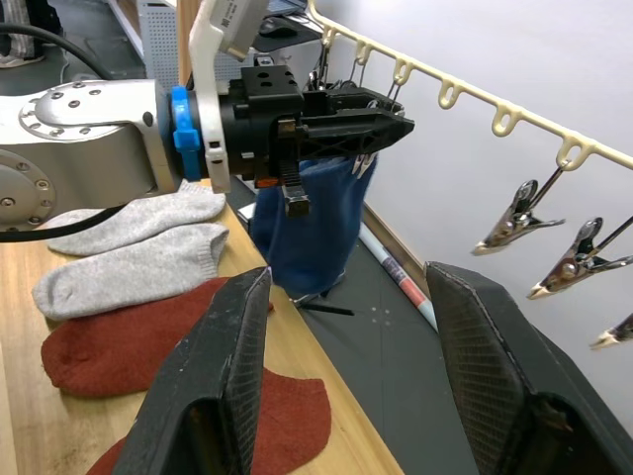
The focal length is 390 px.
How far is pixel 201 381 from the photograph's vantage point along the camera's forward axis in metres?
0.061

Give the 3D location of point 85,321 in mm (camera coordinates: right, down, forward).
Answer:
(-193, 71, 317)

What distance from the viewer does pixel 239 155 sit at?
0.226 metres

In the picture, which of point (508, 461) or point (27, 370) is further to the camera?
point (27, 370)

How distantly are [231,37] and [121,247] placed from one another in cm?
27.0

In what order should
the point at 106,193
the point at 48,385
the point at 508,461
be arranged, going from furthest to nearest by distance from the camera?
the point at 48,385 → the point at 106,193 → the point at 508,461

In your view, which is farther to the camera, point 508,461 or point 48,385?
point 48,385

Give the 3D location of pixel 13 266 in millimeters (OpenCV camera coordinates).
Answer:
(-291, 30, 364)

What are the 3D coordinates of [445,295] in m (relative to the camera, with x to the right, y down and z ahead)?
(0.031, 0.014, 0.092)

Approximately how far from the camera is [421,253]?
4.152 feet

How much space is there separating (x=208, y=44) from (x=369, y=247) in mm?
1182

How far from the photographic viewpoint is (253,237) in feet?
1.442

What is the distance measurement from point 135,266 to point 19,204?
0.195m

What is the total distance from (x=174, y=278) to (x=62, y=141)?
21.6cm

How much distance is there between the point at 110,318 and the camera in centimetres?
32.5

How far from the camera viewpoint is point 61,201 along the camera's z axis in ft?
0.636

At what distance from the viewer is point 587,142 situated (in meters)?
0.216

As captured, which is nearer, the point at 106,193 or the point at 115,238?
the point at 106,193

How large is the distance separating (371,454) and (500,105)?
0.907ft

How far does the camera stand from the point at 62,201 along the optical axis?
0.637 ft

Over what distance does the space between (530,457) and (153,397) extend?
0.203 feet

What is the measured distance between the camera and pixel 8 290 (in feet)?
1.137

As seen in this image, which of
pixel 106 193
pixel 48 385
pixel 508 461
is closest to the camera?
pixel 508 461
